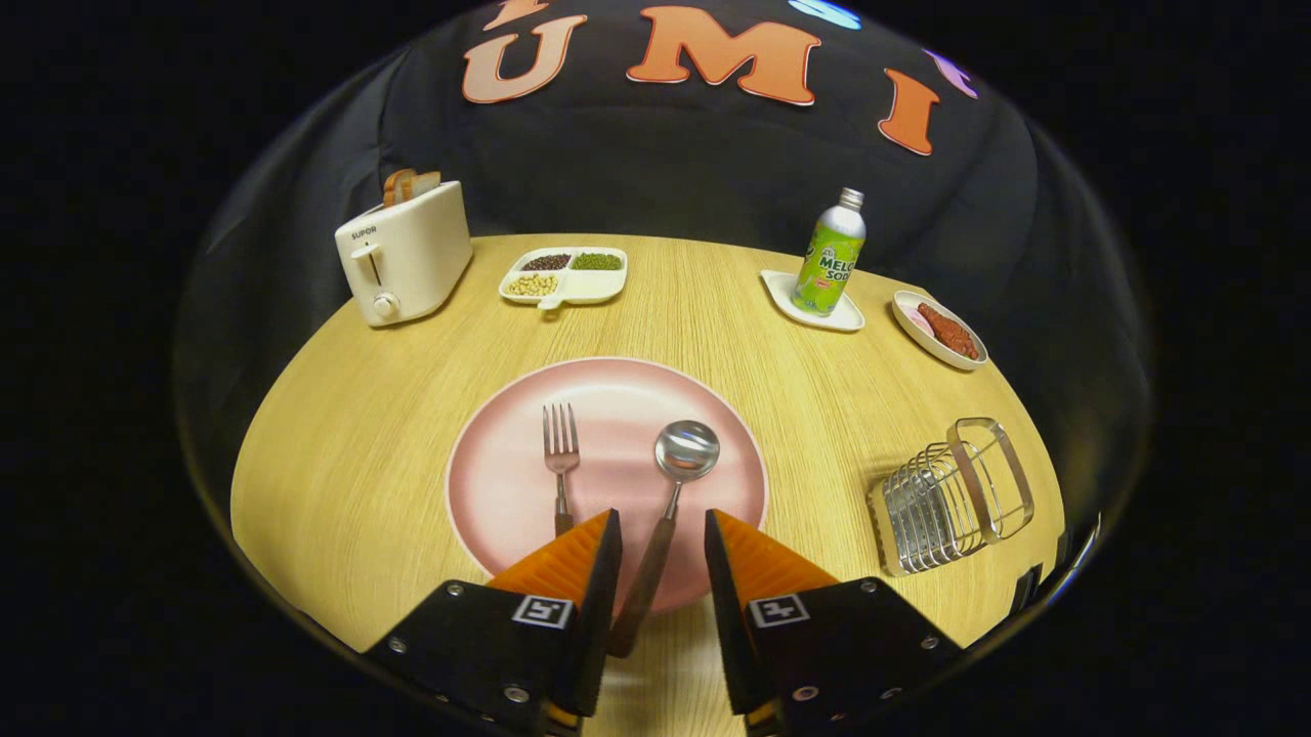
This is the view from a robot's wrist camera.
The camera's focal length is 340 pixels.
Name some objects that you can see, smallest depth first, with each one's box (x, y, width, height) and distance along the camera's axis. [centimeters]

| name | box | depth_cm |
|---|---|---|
| pink plate | [446, 357, 322, 256] | 17.8 |
| metal fork | [543, 404, 37, 132] | 20.7 |
| green soda bottle | [791, 188, 75, 128] | 29.1 |
| white divided dish | [500, 247, 129, 63] | 35.0 |
| white divided dish | [760, 270, 105, 62] | 38.3 |
| white divided dish | [893, 291, 95, 80] | 42.8 |

